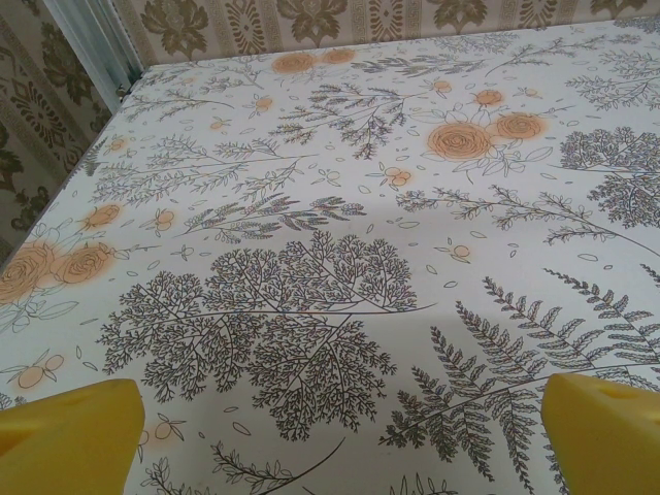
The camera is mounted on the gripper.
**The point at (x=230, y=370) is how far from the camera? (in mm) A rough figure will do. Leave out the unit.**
178

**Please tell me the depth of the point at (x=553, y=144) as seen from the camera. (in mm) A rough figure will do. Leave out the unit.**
248

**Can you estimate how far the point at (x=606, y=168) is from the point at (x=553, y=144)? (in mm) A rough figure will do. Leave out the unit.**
34

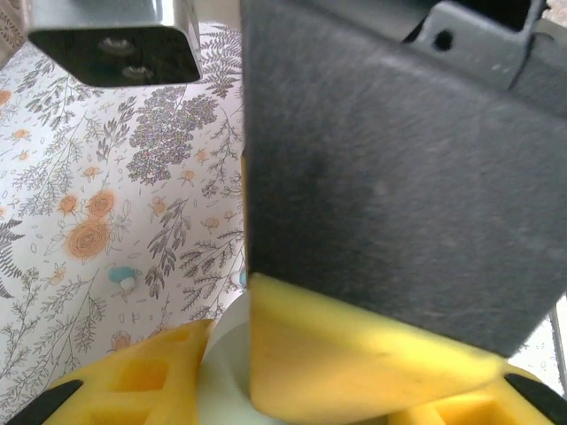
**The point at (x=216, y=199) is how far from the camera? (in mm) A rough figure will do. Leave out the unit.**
362

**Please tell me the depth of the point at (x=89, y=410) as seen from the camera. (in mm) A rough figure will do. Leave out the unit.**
63

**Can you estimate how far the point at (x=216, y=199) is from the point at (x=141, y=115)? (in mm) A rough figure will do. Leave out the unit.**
170

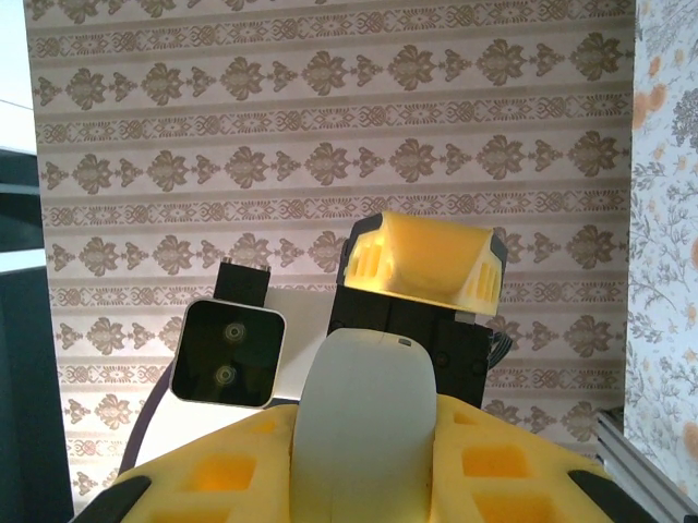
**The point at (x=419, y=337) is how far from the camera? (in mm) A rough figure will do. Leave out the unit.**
180

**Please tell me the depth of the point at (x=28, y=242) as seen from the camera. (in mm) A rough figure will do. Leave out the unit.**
2110

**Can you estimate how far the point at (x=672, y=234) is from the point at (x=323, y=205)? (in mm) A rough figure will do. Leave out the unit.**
471

